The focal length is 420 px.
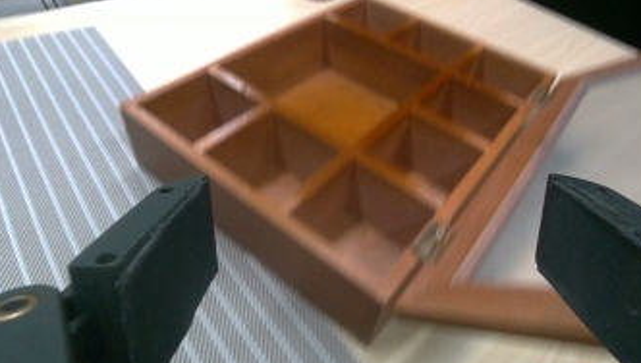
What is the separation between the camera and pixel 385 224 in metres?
0.25

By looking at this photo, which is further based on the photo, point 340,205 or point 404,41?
point 404,41

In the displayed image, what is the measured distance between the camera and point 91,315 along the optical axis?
65 mm

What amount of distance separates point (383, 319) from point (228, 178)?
10.4cm

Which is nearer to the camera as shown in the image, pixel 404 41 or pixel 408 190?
pixel 408 190

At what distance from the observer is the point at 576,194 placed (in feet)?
0.27

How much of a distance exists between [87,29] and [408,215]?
0.37m

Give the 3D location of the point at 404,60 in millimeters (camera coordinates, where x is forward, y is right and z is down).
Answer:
(330, 67, -96)

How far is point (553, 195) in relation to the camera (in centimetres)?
8.9

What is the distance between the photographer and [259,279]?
239mm

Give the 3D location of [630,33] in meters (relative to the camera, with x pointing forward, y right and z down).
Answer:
(0.885, 0.685, -0.326)

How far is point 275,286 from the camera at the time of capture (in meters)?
0.24

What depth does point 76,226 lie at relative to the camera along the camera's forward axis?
10.03 inches

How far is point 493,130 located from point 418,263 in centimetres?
16.6

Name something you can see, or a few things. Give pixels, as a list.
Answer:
- box [352, 132]

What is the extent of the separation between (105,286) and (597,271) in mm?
85

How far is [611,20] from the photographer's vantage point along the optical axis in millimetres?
906

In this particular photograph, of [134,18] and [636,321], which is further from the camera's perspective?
[134,18]
